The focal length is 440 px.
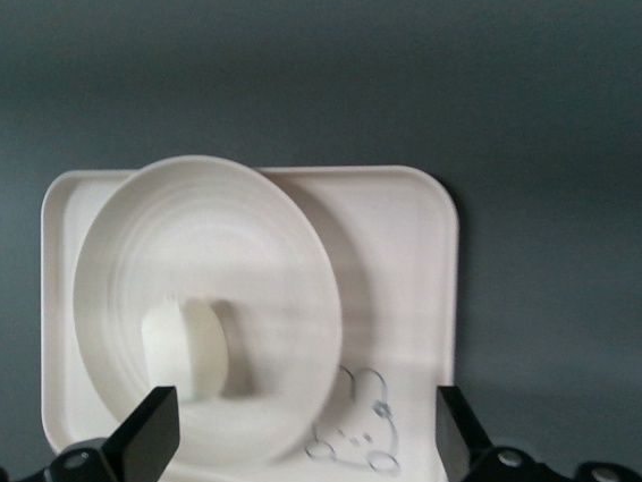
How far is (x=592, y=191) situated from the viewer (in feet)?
0.758

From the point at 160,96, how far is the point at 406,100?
175mm

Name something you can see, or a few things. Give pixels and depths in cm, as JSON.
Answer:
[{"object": "plate", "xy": [279, 258], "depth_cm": 28.7}, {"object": "bun", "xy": [183, 351], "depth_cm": 30.4}, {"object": "tray", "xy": [415, 268], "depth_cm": 25.8}]

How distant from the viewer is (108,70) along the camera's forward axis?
0.329 meters

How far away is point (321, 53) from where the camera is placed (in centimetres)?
27.7

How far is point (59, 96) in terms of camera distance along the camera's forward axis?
0.345 metres

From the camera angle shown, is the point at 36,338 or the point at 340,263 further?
the point at 36,338

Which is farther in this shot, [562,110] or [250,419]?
[250,419]

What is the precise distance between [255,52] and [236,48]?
0.015 m

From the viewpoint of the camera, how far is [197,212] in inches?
11.88

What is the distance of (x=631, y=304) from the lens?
22.6 cm

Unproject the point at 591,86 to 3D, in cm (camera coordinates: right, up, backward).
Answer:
(14.4, 8.2, -23.0)

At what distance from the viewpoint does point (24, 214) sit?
360mm

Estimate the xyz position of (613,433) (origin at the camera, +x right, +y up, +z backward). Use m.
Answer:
(0.157, -0.104, -0.230)

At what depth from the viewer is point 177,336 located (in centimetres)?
30.7

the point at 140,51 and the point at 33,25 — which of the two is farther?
the point at 33,25

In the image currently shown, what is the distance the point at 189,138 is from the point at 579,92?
0.795 ft

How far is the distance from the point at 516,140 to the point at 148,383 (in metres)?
0.299
